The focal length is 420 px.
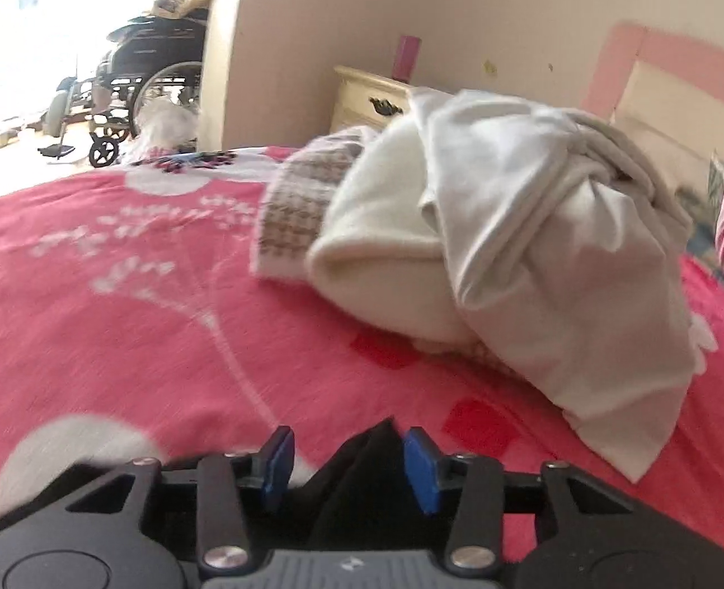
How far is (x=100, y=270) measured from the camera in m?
0.268

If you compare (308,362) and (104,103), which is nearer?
(308,362)

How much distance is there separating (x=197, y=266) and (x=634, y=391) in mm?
319

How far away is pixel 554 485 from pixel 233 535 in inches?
2.63

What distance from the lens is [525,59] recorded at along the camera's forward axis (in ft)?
3.865

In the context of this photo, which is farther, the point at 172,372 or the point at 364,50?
the point at 364,50

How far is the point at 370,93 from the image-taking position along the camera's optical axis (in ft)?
3.933

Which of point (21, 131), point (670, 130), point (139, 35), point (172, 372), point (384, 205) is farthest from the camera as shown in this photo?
point (21, 131)

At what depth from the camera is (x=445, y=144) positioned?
274 millimetres

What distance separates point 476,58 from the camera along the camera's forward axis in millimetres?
1327

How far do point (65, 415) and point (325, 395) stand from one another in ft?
0.479

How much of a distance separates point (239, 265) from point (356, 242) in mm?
102

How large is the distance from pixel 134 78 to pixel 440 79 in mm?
1237

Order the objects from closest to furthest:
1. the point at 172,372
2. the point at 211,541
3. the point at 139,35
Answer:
the point at 211,541 → the point at 172,372 → the point at 139,35

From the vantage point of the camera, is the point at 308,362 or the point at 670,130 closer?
the point at 308,362

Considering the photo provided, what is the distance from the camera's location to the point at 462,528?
0.209ft

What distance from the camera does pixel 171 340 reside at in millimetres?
234

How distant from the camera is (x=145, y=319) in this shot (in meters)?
0.241

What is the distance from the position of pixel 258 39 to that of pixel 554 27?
95.9 centimetres

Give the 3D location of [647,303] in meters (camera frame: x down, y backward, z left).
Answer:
(0.001, -0.209, -0.172)

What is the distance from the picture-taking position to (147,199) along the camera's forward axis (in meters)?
0.364

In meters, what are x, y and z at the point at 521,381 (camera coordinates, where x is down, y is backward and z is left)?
(0.058, -0.271, -0.111)

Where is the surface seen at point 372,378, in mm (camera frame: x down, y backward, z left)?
(50, -249, -6)
